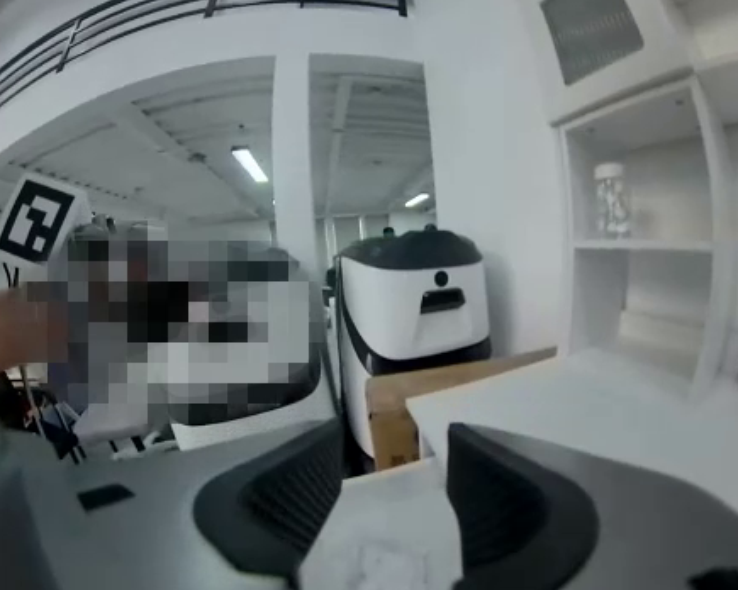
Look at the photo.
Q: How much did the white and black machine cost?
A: Can't tell from the photo.
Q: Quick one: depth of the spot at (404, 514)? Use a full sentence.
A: The depth of the spot at (404, 514) is 0.368 metres.
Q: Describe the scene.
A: A gripper with two dark ridged fingers reaches over a white surface in an indoor room with white walls. White shelving stands on the right, and a white and black machine is near the middle. The left side is partly pixelated, with a black and white square marker beside it and a dark railing above.
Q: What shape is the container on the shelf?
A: It is roughly cylindrical.
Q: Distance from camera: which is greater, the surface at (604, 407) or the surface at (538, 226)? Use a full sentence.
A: Seen from the camera, of the surface at (604, 407) and the surface at (538, 226) the further one is the surface at (538, 226).
